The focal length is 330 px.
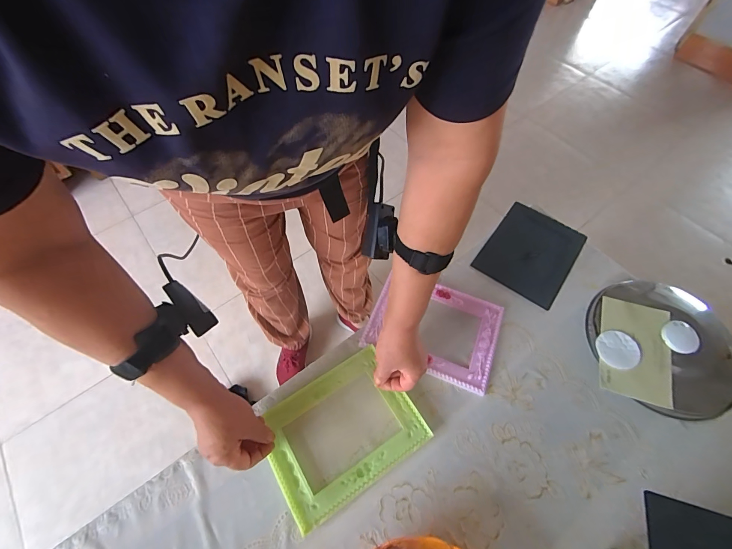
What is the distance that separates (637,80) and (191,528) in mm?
2708

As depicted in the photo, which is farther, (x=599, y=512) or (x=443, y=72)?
(x=599, y=512)

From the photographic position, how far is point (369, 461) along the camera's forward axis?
45.7 centimetres

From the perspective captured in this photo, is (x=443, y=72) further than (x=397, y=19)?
Yes

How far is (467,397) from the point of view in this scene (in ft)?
1.663

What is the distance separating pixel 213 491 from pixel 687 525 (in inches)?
20.45

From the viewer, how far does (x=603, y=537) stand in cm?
42.7

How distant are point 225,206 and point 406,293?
321 mm

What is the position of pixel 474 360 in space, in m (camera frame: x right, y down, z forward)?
(0.174, 0.138, 0.527)

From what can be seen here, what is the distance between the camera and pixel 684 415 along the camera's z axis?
0.477 meters

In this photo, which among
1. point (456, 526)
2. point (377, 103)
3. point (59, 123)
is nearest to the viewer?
point (59, 123)

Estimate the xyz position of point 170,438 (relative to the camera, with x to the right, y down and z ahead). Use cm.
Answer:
(-55.4, 46.5, 93.4)

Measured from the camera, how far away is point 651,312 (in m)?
0.517

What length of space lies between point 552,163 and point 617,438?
54.69 inches

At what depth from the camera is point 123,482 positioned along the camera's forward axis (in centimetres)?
88.6

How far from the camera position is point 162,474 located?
452 mm

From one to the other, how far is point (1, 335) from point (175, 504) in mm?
1107

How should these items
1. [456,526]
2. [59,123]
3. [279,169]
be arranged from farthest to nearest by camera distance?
[456,526] > [279,169] > [59,123]

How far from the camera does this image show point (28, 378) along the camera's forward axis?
39.71 inches

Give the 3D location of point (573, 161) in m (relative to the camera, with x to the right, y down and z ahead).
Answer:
(0.995, -0.542, 1.577)

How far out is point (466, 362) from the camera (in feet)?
1.733

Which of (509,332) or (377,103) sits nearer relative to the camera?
(377,103)

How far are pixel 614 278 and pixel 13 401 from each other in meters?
1.603
